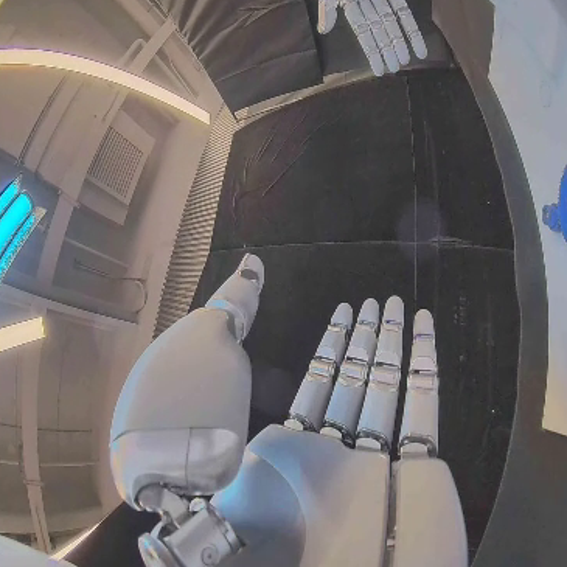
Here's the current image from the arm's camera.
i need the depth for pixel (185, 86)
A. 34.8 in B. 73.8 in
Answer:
B.
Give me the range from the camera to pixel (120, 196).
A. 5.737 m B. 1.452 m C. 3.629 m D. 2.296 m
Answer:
B.
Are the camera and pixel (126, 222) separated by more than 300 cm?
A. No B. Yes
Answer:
A.
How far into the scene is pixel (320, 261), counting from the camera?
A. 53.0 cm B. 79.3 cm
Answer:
B.
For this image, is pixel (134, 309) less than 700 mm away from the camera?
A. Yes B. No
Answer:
B.
